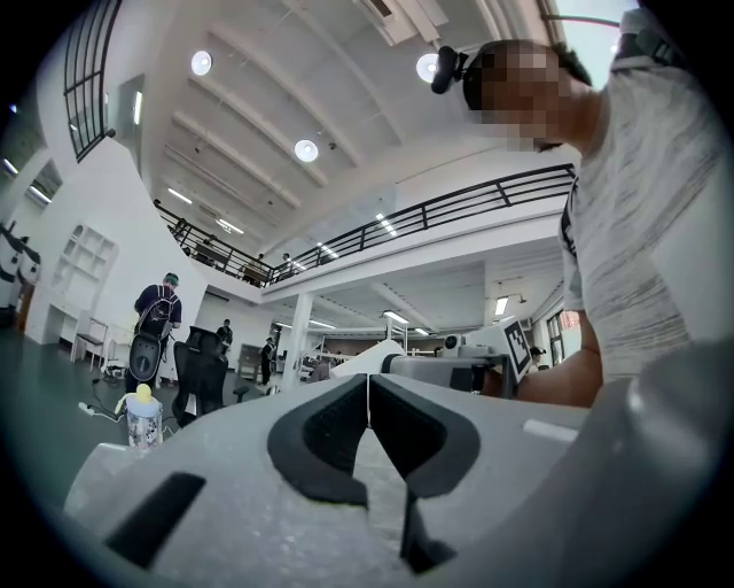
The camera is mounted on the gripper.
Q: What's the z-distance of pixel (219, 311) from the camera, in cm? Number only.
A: 437
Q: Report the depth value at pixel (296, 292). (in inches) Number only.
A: 162
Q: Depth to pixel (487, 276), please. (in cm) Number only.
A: 254
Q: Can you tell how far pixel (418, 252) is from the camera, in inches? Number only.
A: 98
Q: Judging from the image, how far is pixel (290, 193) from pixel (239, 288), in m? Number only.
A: 3.67
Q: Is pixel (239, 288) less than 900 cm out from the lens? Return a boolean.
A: True
